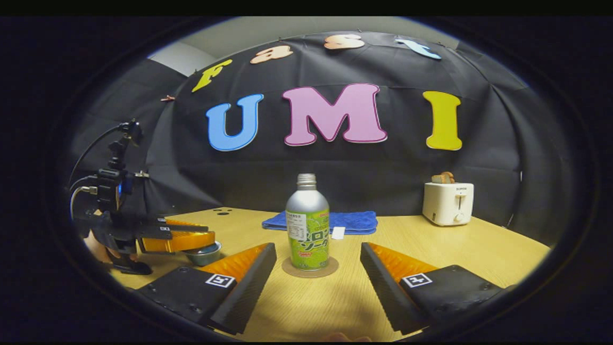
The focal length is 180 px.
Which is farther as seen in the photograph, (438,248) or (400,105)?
(400,105)

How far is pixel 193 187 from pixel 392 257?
891mm

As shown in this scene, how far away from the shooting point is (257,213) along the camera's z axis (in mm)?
645

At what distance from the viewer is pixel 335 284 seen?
182 mm

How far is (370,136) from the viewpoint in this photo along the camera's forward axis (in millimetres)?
519

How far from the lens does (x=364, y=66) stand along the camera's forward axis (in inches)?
19.47

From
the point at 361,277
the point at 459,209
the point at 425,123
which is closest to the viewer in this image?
the point at 361,277

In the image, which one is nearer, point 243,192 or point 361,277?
point 361,277

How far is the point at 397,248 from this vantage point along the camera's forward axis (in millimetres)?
274

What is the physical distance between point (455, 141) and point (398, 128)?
22.2 cm

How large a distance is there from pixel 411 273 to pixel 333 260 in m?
0.212

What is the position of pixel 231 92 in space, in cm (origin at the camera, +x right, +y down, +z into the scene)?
(-35.1, -42.4, 64.5)

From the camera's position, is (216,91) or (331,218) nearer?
(331,218)

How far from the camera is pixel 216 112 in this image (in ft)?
2.173

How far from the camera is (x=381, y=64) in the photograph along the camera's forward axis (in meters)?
0.471

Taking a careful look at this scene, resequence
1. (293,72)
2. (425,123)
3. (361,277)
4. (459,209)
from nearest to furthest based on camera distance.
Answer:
(361,277)
(459,209)
(425,123)
(293,72)

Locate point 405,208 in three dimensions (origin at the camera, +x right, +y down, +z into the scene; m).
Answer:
(0.347, 0.142, 0.507)

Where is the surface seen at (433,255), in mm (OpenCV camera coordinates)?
(233, 170, 206)

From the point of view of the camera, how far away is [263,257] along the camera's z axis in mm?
112

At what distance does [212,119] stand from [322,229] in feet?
2.468

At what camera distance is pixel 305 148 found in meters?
0.596

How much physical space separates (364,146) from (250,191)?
492 millimetres

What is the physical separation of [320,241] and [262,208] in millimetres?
508
